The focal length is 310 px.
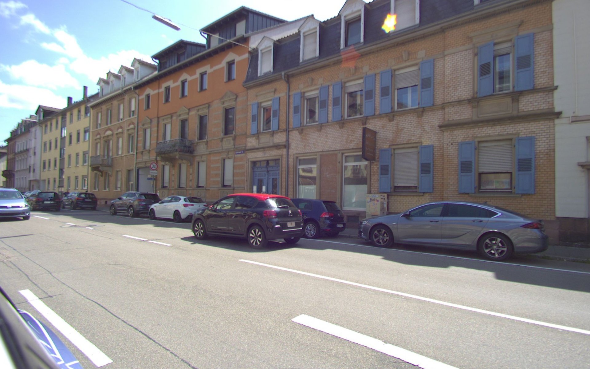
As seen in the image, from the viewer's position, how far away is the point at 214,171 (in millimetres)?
20410

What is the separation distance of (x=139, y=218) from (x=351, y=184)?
1266 centimetres

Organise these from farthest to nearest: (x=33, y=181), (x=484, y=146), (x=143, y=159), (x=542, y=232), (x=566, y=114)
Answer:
(x=33, y=181), (x=143, y=159), (x=484, y=146), (x=566, y=114), (x=542, y=232)

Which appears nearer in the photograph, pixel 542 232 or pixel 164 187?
pixel 542 232

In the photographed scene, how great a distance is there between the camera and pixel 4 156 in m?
73.2

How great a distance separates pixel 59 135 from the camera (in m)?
42.5

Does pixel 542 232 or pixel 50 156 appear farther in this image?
pixel 50 156

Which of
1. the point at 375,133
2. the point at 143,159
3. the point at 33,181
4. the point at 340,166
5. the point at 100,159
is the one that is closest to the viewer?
the point at 375,133

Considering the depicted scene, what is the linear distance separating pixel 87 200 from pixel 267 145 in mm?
19322

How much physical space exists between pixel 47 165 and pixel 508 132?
5567 cm

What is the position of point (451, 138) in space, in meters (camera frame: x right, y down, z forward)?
(6.02, -1.62, 11.46)

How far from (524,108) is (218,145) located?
16048mm

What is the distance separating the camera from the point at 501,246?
736 centimetres

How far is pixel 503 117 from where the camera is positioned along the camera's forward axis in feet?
34.1

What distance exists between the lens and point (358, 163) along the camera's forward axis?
1407 cm

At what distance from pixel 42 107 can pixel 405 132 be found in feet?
194

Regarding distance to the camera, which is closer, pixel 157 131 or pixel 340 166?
pixel 340 166

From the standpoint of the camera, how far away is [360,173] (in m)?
16.1

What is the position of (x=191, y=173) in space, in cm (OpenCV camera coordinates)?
(-719, -71, 2223)

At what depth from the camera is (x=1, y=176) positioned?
72783 millimetres

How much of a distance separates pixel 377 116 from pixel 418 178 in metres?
3.15

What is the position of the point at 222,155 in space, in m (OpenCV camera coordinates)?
(-4.43, -1.78, 19.94)

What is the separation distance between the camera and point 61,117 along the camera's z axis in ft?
139
